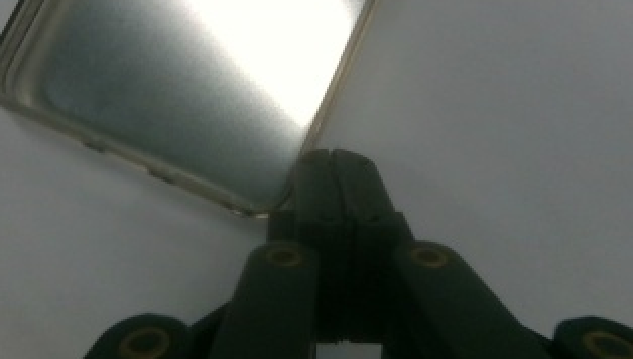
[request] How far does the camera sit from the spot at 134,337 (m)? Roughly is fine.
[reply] 0.06 metres
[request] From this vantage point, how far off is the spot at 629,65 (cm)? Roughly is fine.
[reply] 12 centimetres
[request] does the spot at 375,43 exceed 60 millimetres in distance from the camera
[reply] yes
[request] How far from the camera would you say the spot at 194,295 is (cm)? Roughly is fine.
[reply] 11 centimetres
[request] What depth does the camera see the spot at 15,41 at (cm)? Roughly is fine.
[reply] 11 centimetres
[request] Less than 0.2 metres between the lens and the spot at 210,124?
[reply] yes
